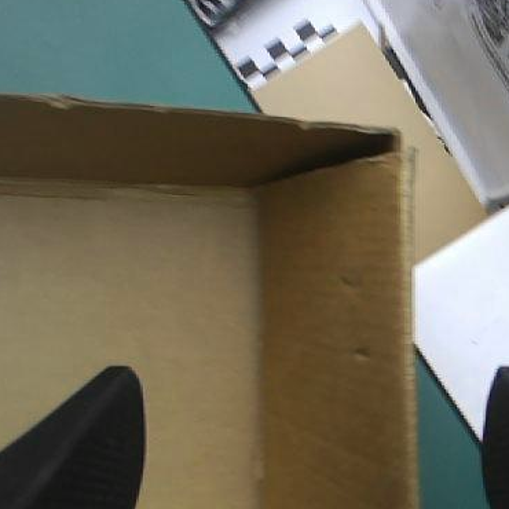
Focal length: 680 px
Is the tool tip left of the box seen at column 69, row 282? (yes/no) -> no
